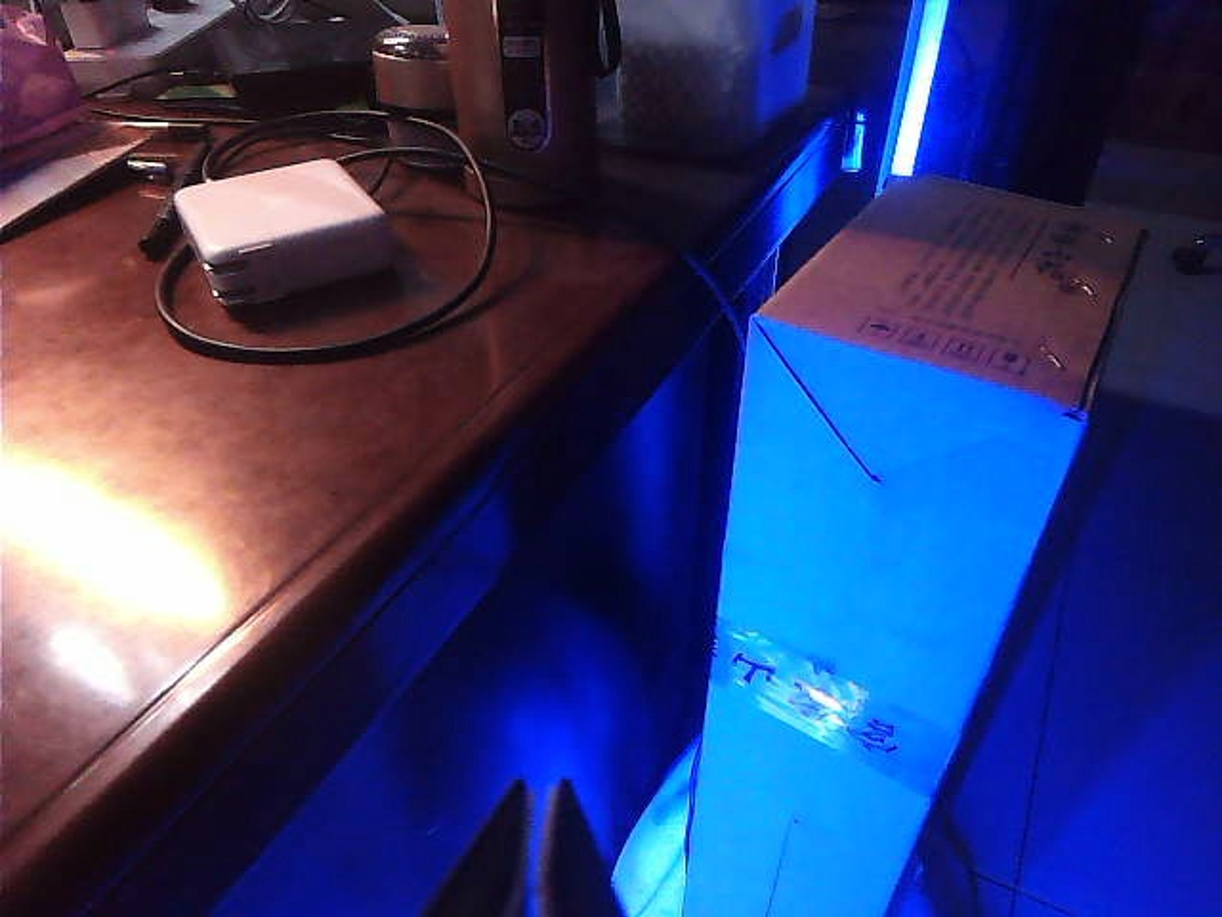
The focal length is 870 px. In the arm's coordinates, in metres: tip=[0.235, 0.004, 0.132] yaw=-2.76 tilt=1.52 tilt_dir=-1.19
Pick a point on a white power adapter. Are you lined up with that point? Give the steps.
White power adapter: pixel (283, 228)
Spot straight below the gripper: below the image
Gap right in the image ≈ -0.146 m
Gap up in the image ≈ 0.307 m
Image right, in the arm's axes = (cos(yaw), sin(yaw)) = (cos(-2.76), sin(-2.76)) = (-0.928, -0.372)
Image up, in the arm's axes = (-sin(yaw), cos(yaw)) = (0.372, -0.928)
Move = gap right × image right + gap up × image up = -0.146 × (-0.928, -0.372) + 0.307 × (0.372, -0.928) = (0.250, -0.231) m
Goal = tip + move = (0.235, 0.004) + (0.250, -0.231) = (0.485, -0.227) m
Distance to move = √(0.250² + (-0.231)²) = 0.340 m
Lined up (within 0.02 m)? 0.340 ≥ 0.02, so no
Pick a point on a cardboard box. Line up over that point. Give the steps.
Cardboard box: pixel (919, 497)
Spot straight below the gripper: below the image
Gap right in the image ≈ 0.109 m
Gap up in the image ≈ 0.194 m
Image right, in the arm's axes = (cos(yaw), sin(yaw)) = (cos(-2.76), sin(-2.76)) = (-0.928, -0.372)
Image up, in the arm's axes = (-sin(yaw), cos(yaw)) = (0.372, -0.928)
Move = gap right × image right + gap up × image up = 0.109 × (-0.928, -0.372) + 0.194 × (0.372, -0.928) = (-0.029, -0.221) m
Goal = tip + move = (0.235, 0.004) + (-0.029, -0.221) = (0.206, -0.217) m
Distance to move = √((-0.029)² + (-0.221)²) = 0.223 m
Lined up before the move (within 0.02 m)? 0.223 ≥ 0.02, so no
